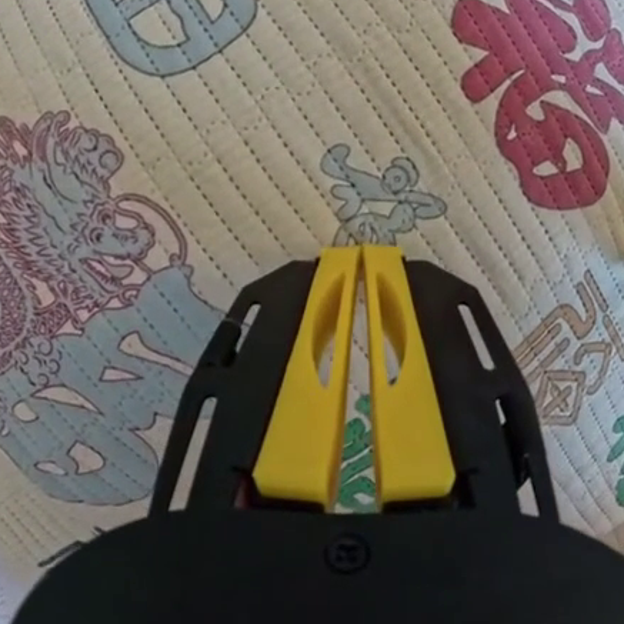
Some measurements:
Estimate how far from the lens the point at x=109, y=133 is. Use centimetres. 16.6 centimetres.
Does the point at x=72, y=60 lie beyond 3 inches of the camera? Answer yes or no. Yes.
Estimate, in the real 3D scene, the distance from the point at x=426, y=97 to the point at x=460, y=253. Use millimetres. 81 millimetres.
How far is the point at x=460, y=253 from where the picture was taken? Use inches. 7.6 inches.
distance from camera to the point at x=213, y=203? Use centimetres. 17.9 centimetres.
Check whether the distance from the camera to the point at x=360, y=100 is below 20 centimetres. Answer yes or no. Yes.
